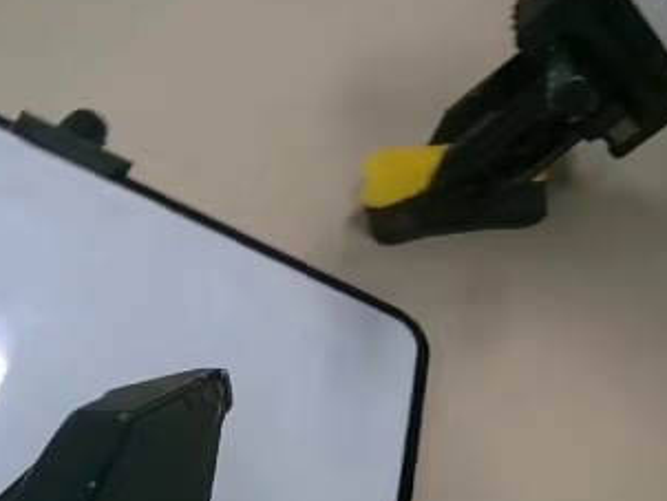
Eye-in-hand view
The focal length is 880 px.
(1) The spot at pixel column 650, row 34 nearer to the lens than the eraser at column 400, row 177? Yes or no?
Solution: yes
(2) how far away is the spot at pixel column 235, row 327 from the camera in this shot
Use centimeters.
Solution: 24.3 cm
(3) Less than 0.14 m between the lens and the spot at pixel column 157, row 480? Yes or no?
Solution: yes
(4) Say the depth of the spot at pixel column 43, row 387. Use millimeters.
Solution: 207 mm
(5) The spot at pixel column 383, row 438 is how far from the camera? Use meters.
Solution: 0.239 m
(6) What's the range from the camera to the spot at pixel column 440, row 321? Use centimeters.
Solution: 28.6 cm
